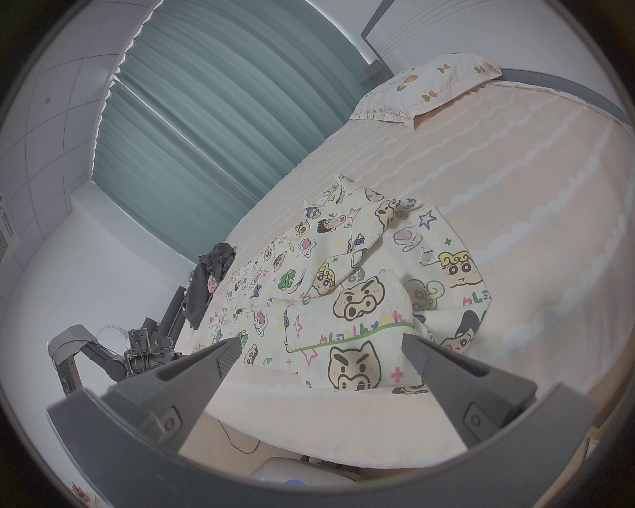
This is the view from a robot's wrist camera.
Query: Looking at this photo, what's the depth of the spot at [452, 319]? Roughly is fine.
Result: 105 millimeters
Query: From this vantage point, how far off is the spot at [197, 211]? Roughly is fine.
Result: 1752 millimeters
Query: Where along the depth axis is the spot at [187, 348], counting from the camera? Roughly is fine.
Result: 578 millimeters
Query: please estimate depth for the spot at [191, 311]
Roughly is fine.
Result: 625 millimeters
Query: What's the camera depth reading for the spot at [264, 181]? Roughly is fine.
Result: 1594 millimeters
Query: How far is the spot at [187, 348] to the spot at [452, 319]? Roughly is fine.
Result: 896 millimeters
